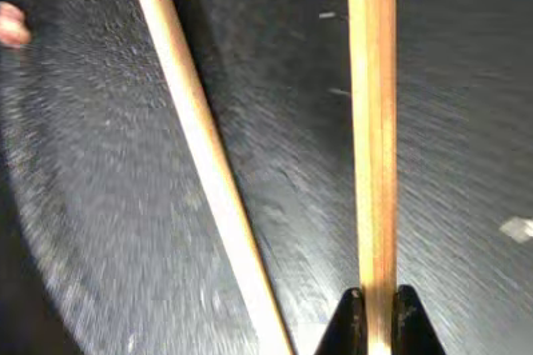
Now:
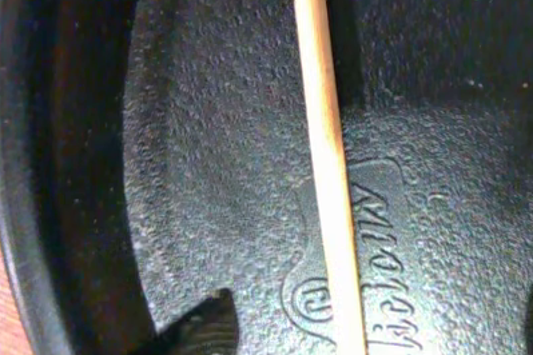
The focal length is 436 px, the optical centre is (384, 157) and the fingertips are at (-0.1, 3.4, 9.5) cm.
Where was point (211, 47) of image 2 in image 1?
[85, 90]
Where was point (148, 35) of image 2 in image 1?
[18, 87]
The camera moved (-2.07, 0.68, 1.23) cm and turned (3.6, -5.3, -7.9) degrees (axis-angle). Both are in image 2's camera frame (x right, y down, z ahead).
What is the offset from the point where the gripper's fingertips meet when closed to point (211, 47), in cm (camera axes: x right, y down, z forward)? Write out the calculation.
In image 1: (85, 90)
Lens distortion: small
With the camera's turn undone = (85, 90) rotated by (-3.6, 5.3, 7.9) degrees = (153, 86)
Shift in x = 153 - 211 = -58 px
Pixels from centre = 153 - 384 = -231 px
Depth = (focal length * move right - pixels from centre * move ahead) / shift = (436 * (-2.07) - (-231) * 1.23) / (-58) = (-902.52 - (-284.13)) / (-58) = -618.39 / (-58) = 10.7 cm
Right of the camera = (x - centre x) * depth / focal length = (211 - 384) * 10.7 / 436 = -4.2 cm
Down from the camera = (y - centre y) * depth / focal length = (47 - 157) * 10.7 / 436 = -2.7 cm
Offset = (right, down, depth) - fingertips = (-4.2, -2.7, 10.7) - (-0.1, 3.4, 9.5) = (-4.1, -6.1, 1.2) cm
Would the fingertips close on that exact spot? no
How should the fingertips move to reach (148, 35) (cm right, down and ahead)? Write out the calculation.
In image 1: (18, 87)
Lens distortion: small
With the camera's turn undone = (18, 87) rotated by (-3.6, 5.3, 7.9) degrees = (95, 76)
Shift in x = 95 - 148 = -53 px
Pixels from centre = 95 - 384 = -289 px
Depth = (focal length * move right - pixels from centre * move ahead) / shift = (436 * (-2.07) - (-289) * 1.23) / (-53) = (-902.52 - (-355.47)) / (-53) = -547.05 / (-53) = 10.3 cm
Right of the camera = (x - centre x) * depth / focal length = (148 - 384) * 10.3 / 436 = -5.6 cm
Down from the camera = (y - centre y) * depth / focal length = (35 - 157) * 10.3 / 436 = -2.9 cm
Offset = (right, down, depth) - fingertips = (-5.6, -2.9, 10.3) - (-0.1, 3.4, 9.5) = (-5.5, -6.3, 0.8) cm
Would the fingertips close on that exact spot? no
